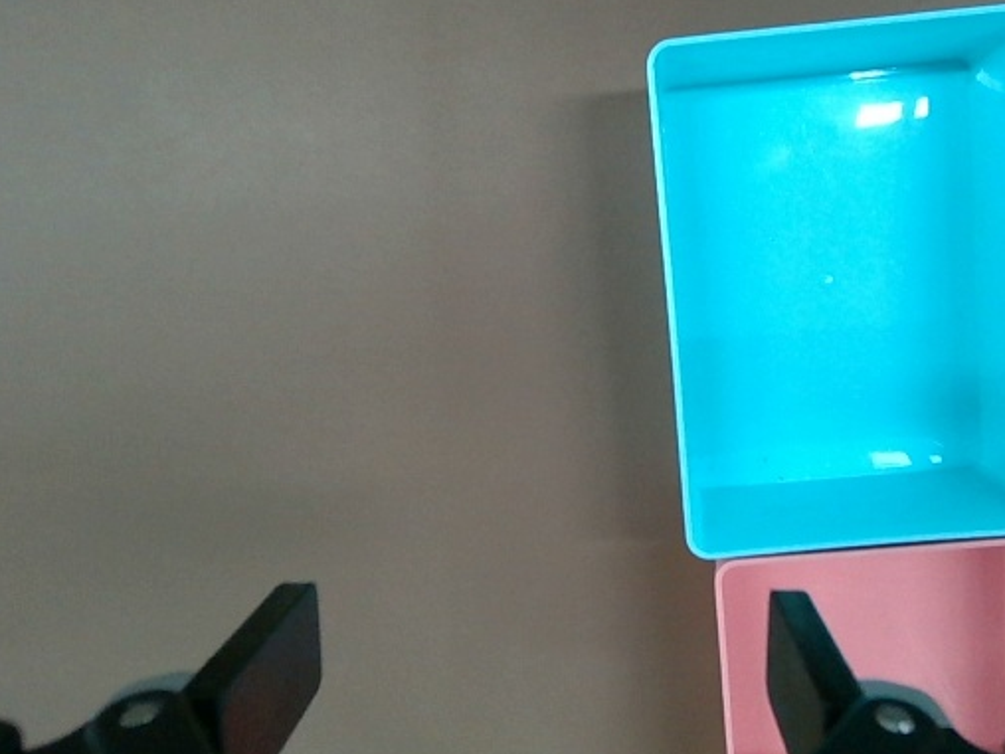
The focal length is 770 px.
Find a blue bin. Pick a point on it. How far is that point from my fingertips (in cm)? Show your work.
Where the fingertips would meet: at (550, 606), depth: about 16.4 cm
Blue bin: at (861, 175), depth: about 54.1 cm
Ahead = object depth - fingertip depth = 54.1 - 16.4 = 37.7 cm
Right of the fingertips: about 19.6 cm
Down from the fingertips: about -16.8 cm
Total distance = sqrt(ahead^2 + right^2 + down^2) = sqrt(37.7^2 + 19.6^2 + (-16.8)^2) = 45.7 cm
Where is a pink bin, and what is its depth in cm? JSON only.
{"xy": [984, 626], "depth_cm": 58.2}
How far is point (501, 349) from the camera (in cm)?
57.0
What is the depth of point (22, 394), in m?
0.588
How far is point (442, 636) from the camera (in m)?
0.605
